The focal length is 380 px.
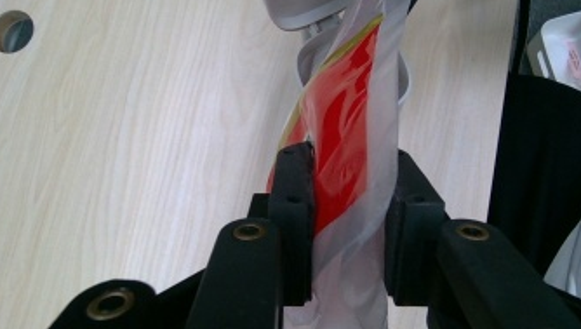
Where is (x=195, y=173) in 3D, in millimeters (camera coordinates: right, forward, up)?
(-91, 373, -9)

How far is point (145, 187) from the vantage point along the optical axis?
0.377 meters

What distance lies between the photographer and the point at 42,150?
39.8 cm

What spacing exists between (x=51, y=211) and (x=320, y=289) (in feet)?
1.244

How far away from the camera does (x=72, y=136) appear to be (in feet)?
1.300

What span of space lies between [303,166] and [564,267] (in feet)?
1.272

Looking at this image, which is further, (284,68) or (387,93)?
(284,68)

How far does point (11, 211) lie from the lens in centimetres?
38.9

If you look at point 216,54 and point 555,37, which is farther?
point 555,37

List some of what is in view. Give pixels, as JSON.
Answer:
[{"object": "bag", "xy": [348, 115]}]

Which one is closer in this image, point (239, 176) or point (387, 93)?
point (387, 93)

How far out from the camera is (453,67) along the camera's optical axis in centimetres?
36.0

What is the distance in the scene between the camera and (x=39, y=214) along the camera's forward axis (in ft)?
1.264

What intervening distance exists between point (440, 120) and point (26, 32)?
444 millimetres

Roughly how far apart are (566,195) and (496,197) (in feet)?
0.228

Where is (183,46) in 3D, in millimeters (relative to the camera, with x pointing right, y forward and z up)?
(-109, 400, 121)

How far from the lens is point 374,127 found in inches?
3.53

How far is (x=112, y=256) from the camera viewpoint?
368mm
